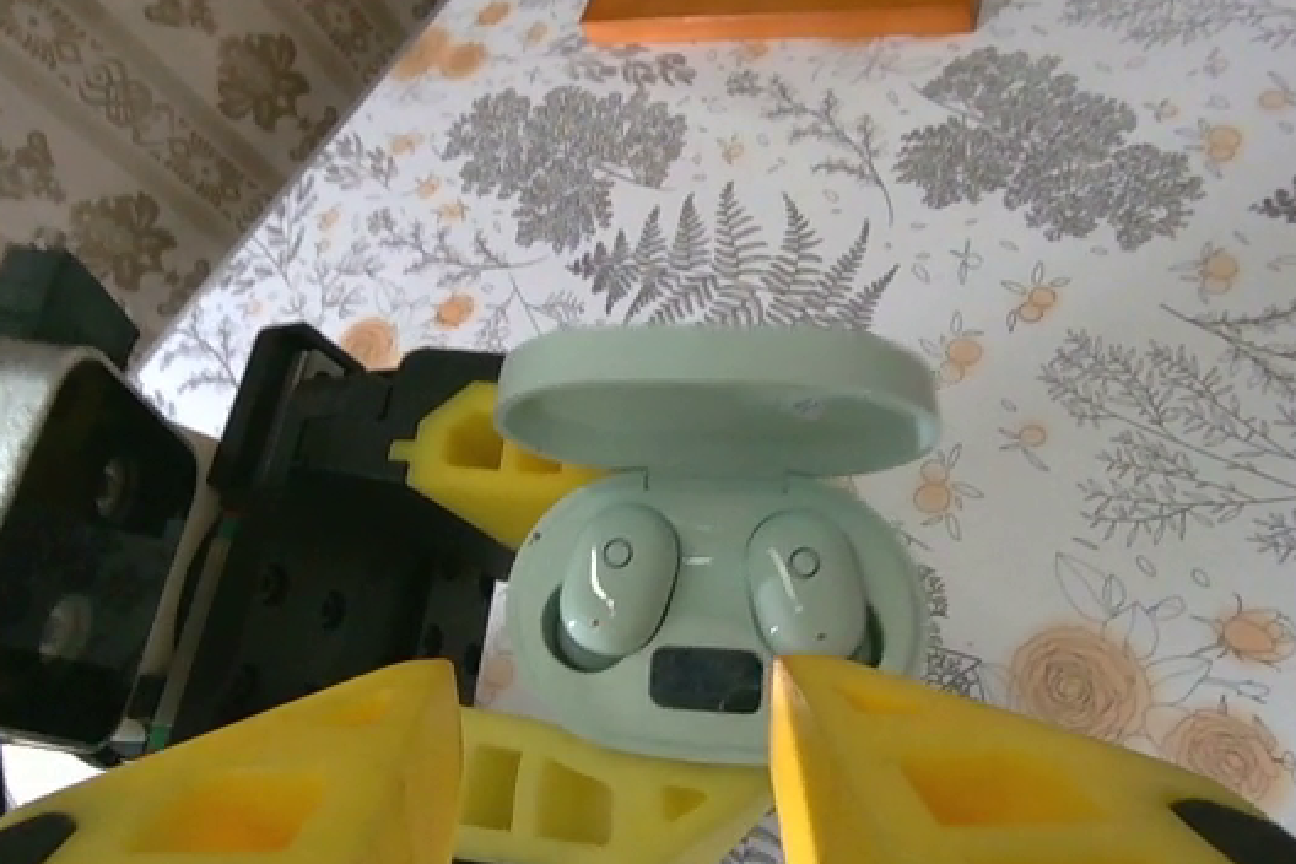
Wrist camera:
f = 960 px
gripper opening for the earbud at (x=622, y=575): 0.015 meters
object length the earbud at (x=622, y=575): 0.024 meters
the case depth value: 0.127 meters
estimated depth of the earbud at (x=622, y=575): 0.134 meters
